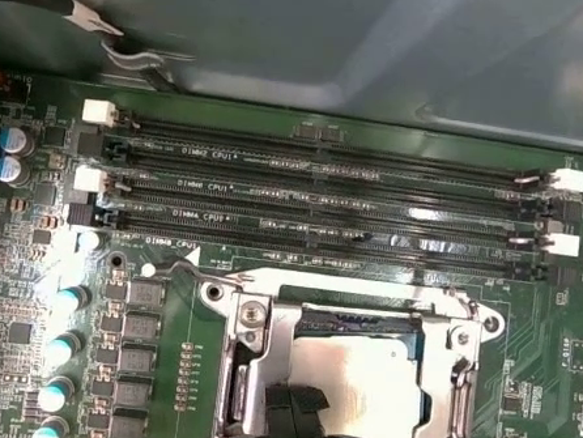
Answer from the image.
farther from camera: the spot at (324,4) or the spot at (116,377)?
spot at (116,377)
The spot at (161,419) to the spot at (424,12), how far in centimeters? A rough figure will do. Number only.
14
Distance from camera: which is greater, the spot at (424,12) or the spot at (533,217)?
spot at (533,217)
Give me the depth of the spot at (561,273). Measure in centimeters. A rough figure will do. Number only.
17
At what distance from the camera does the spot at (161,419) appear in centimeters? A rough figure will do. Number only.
16
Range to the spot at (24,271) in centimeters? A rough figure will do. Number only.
16
